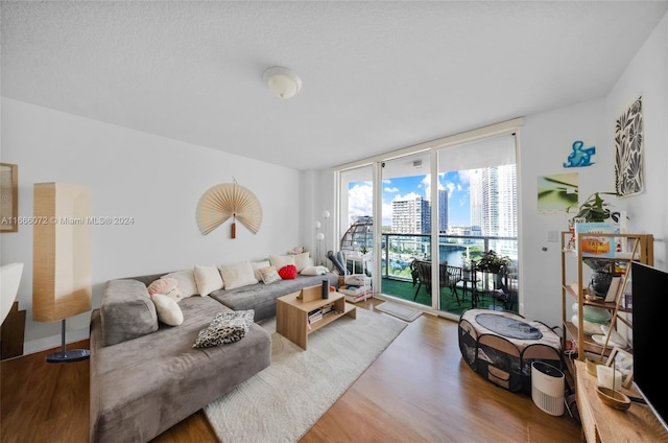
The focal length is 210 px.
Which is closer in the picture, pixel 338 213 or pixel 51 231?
pixel 51 231

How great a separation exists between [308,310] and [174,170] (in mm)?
2663

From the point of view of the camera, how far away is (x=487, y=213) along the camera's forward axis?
269cm

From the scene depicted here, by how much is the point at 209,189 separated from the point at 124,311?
2029 millimetres

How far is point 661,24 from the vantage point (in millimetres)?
1223

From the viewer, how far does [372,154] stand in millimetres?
3650

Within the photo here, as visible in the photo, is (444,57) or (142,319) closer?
(444,57)

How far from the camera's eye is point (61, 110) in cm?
220

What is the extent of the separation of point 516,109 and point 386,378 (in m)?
2.89

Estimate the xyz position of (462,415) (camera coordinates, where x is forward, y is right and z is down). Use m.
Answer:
(1.46, 0.89, 1.34)

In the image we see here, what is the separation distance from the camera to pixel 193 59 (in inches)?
59.4

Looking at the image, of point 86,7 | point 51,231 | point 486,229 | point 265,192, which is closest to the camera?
point 86,7

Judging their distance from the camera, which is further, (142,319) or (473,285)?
(473,285)

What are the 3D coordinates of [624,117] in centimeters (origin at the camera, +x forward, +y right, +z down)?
(162, 222, -79)

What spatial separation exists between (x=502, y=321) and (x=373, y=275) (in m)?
2.04

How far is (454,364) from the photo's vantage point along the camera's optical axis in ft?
6.48

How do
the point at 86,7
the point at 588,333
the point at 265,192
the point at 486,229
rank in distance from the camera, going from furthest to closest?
the point at 265,192, the point at 486,229, the point at 588,333, the point at 86,7

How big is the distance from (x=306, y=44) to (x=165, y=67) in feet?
3.61

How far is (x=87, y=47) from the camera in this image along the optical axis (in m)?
1.41

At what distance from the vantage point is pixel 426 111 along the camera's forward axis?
2.21 metres

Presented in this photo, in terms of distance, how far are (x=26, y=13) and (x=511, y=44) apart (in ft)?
9.39

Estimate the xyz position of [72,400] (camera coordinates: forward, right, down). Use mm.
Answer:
(1555, -1916, 1312)

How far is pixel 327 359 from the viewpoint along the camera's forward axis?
2.02 metres
